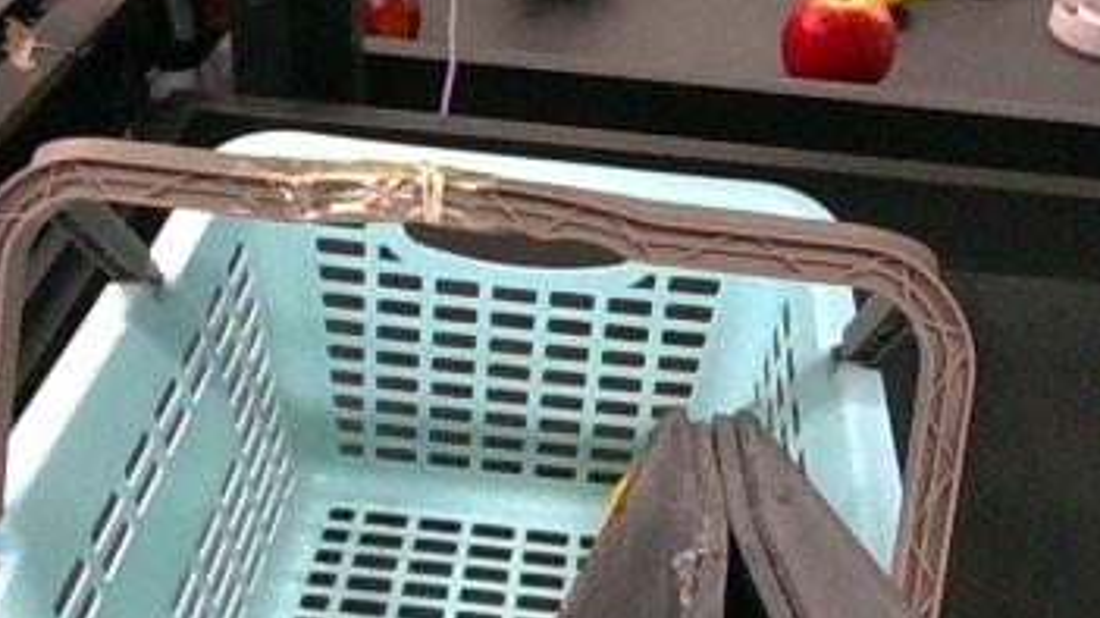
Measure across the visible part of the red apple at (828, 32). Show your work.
Real size ≈ 9.4 cm
Edges: (785, 29), (898, 38)
Size in the image = √((898 - 785)² + (38 - 29)²) = 113 px
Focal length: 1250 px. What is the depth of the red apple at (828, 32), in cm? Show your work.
Distance from the camera = focal length · real size / size in the image = 1250 · 9.4 / 113 = 104.0 cm
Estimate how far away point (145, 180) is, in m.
0.353
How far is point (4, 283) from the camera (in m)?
0.357
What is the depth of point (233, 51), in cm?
86.2
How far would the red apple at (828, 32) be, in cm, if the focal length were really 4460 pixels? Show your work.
Distance from the camera = focal length · real size / size in the image = 4460 · 9.4 / 113 = 371.0 cm
